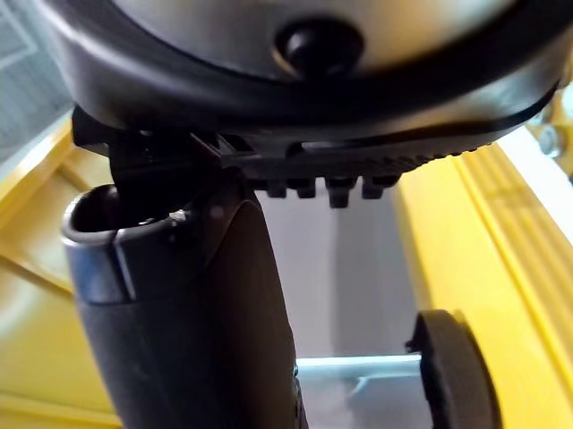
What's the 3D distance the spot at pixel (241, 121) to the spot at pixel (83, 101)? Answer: 4 cm or so.
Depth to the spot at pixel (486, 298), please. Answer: The camera is 22 cm from the spot at pixel (486, 298).
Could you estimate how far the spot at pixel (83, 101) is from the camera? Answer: It's 6 cm away.
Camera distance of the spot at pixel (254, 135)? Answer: Its depth is about 7 cm.
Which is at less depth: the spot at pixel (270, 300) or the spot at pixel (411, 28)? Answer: The closer one is the spot at pixel (411, 28).
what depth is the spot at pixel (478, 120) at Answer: Estimated at 6 cm.
